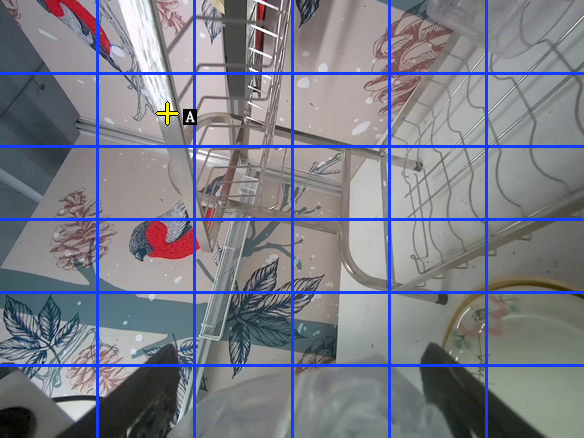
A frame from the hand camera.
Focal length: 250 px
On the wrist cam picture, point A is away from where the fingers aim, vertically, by 7.4 centimetres up.
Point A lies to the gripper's left.
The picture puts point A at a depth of 13.1 centimetres.
